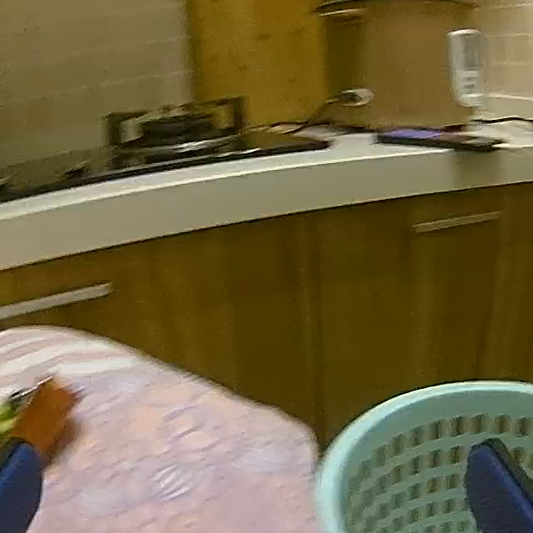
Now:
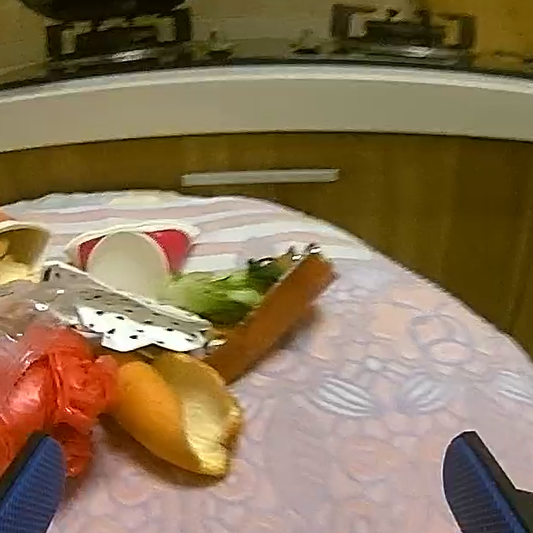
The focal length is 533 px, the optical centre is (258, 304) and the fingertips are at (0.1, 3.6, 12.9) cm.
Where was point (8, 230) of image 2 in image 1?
out of view
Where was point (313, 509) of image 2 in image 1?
out of view
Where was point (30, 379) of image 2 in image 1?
out of view
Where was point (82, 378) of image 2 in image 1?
out of view
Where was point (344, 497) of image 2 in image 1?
out of view
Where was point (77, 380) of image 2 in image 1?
out of view
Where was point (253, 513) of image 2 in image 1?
out of view
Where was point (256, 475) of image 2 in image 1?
out of view
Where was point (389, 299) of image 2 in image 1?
[145, 401]
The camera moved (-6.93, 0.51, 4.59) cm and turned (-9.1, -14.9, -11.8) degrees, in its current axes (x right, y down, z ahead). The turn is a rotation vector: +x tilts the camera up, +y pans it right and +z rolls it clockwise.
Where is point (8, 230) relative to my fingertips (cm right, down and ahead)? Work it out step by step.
Match in image 1: out of view, so can't triangulate
Depth: about 31.9 cm
Right of the camera: about -16.4 cm
Down from the camera: about -4.8 cm
Offset = (right, down, depth) - fingertips = (-16.4, -4.8, 31.9) - (0.1, 3.6, 12.9) = (-16.5, -8.4, 19.0) cm
Would the fingertips close on that exact spot? no
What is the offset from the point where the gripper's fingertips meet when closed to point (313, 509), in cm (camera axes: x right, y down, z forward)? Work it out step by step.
Match in image 1: out of view, so can't triangulate
Depth: about 20.0 cm
Right of the camera: about 2.2 cm
Down from the camera: about 8.1 cm
Offset = (right, down, depth) - fingertips = (2.2, 8.1, 20.0) - (0.1, 3.6, 12.9) = (2.1, 4.5, 7.1) cm
Would the fingertips close on that exact spot? no
